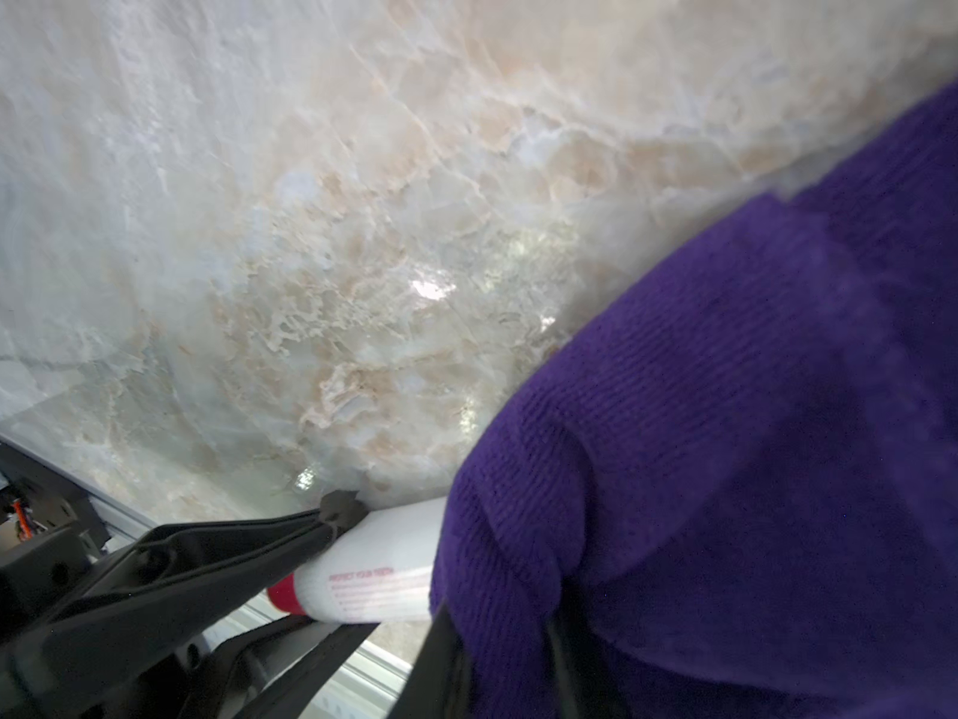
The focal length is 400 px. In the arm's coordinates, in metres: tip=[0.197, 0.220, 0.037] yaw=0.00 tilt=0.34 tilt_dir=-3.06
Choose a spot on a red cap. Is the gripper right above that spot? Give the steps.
Red cap: at (291, 607)
Spot straight below the gripper: (557, 496)
Gap right in the image ≈ -0.089 m
Gap up in the image ≈ -0.055 m
Image right, in the arm's axes = (cos(yaw), sin(yaw)) = (cos(0.00), sin(0.00)) = (1.000, 0.000)
Image up, in the arm's axes = (-sin(yaw), cos(yaw)) = (0.000, 1.000)
Move = gap right × image right + gap up × image up = -0.089 × (1.000, 0.000) + (-0.055) × (0.000, 1.000) = (-0.089, -0.055) m
Target = tip + move = (0.197, 0.220) + (-0.089, -0.055) = (0.108, 0.165) m
Length of the move = √((-0.089)² + (-0.055)²) = 0.105 m
Lined up (within 0.02 m)? 0.105 ≥ 0.02, so no
